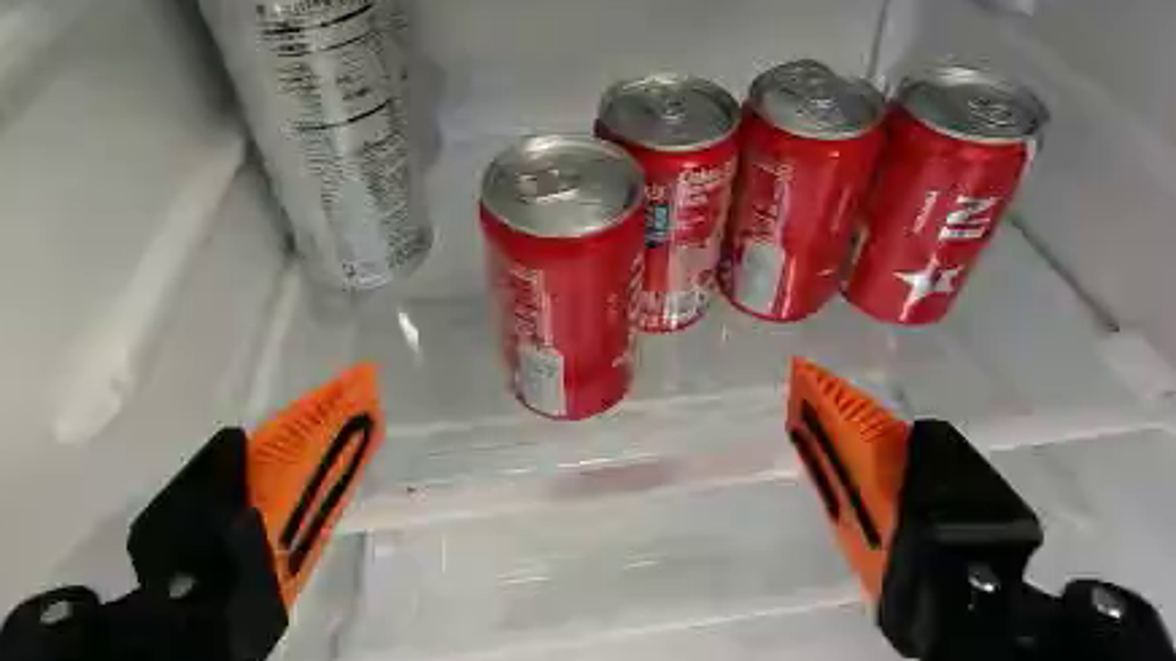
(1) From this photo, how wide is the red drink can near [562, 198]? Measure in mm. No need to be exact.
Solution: About 51 mm.
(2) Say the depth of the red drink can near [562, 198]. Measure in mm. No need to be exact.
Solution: That's 208 mm.
